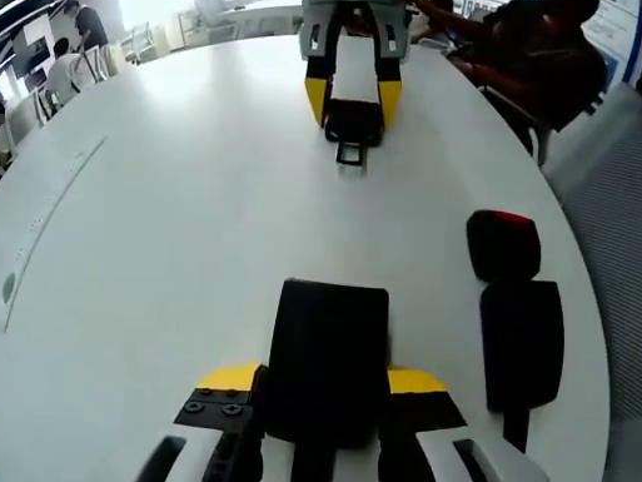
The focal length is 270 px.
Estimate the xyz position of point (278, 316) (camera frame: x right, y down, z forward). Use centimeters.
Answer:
(-1.8, 3.1, 10.7)

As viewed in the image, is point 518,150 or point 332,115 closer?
point 332,115

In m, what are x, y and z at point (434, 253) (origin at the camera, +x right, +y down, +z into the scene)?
(0.074, 0.008, 0.162)

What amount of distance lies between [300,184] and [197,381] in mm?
148

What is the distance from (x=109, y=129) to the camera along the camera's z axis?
0.268 metres

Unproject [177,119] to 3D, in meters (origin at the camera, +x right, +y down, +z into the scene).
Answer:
(-0.172, -0.146, 0.260)

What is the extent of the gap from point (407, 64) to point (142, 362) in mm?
531

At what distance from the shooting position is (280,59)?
37.4 centimetres

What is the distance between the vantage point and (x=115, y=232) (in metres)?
0.167

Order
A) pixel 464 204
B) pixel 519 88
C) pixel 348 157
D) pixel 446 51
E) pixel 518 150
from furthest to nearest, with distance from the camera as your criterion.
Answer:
1. pixel 446 51
2. pixel 519 88
3. pixel 518 150
4. pixel 348 157
5. pixel 464 204

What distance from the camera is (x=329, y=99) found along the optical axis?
0.227m

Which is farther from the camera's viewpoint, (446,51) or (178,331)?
(446,51)

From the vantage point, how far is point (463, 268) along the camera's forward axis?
15.5cm

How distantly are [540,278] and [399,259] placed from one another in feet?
0.393

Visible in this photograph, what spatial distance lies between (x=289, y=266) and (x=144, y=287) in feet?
0.322

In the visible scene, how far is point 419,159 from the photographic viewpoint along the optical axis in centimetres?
21.4

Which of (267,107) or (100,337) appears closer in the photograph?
(100,337)

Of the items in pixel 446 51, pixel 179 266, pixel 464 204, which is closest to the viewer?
pixel 179 266

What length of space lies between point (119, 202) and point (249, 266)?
14.9cm

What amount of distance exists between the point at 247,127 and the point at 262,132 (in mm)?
20

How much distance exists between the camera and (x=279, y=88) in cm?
29.5

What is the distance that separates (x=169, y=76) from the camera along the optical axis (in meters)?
0.371

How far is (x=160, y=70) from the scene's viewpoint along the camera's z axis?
41.1 cm
